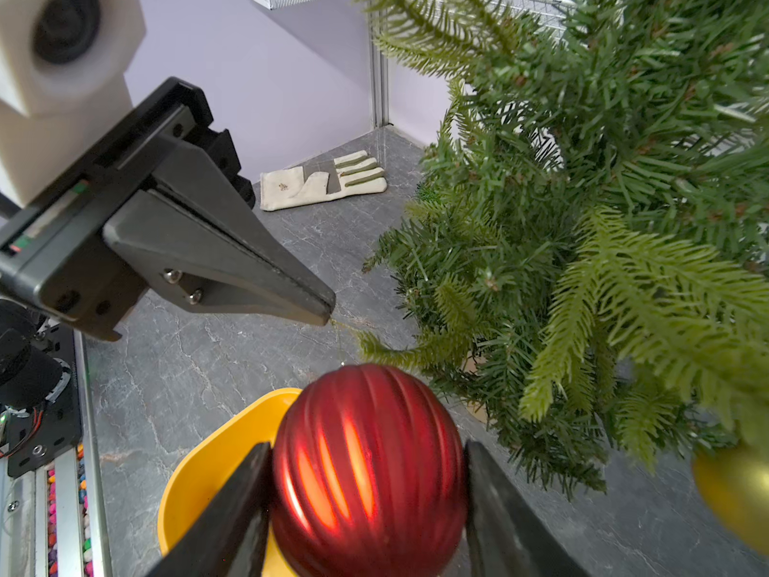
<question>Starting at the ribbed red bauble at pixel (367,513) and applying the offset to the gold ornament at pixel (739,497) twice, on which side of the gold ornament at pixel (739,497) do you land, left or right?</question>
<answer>Right.</answer>
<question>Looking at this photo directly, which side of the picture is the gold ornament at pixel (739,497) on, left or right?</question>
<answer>Right.</answer>
